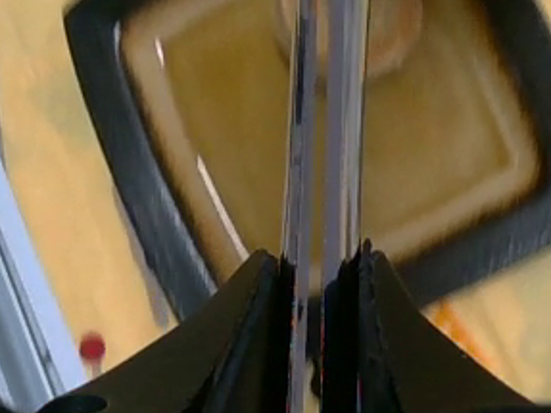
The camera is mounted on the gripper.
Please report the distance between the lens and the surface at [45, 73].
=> 38.6 cm
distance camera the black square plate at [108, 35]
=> 35.6 cm
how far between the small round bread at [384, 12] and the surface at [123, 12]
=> 12.1 cm
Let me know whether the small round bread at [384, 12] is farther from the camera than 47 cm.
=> no
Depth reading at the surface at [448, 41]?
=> 32.4 cm
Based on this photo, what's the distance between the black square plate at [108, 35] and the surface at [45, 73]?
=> 5.0 cm
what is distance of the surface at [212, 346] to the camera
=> 9.6 cm
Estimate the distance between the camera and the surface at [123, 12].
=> 35.5 cm
